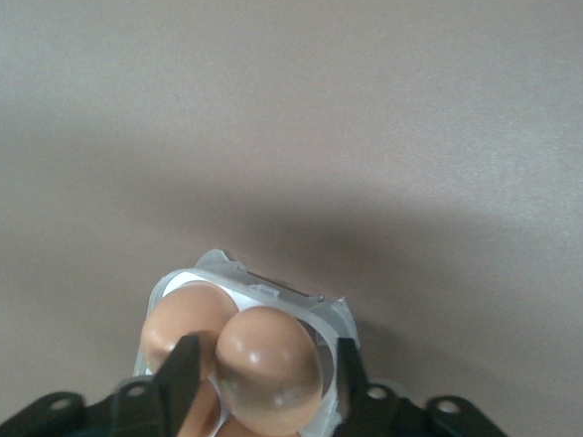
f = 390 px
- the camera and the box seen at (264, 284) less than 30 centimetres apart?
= Yes
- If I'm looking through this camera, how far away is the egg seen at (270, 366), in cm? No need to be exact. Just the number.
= 14
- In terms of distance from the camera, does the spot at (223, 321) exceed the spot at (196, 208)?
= No
